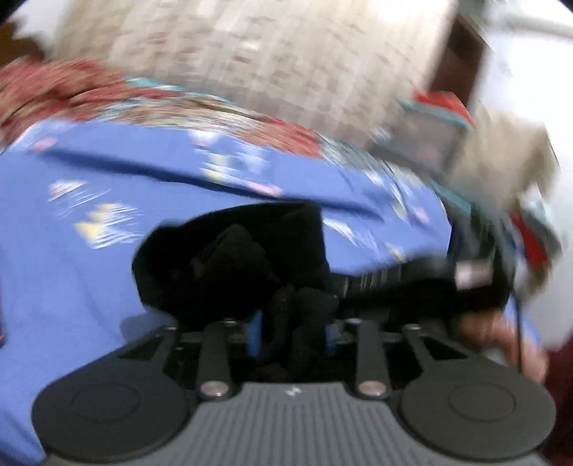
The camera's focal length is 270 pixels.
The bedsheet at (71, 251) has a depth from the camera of 0.247 m.
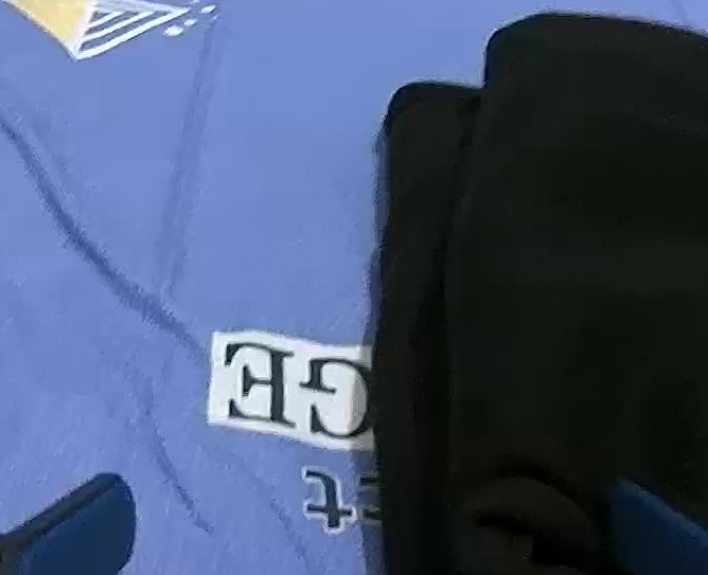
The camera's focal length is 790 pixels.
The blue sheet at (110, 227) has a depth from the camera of 0.256 m.
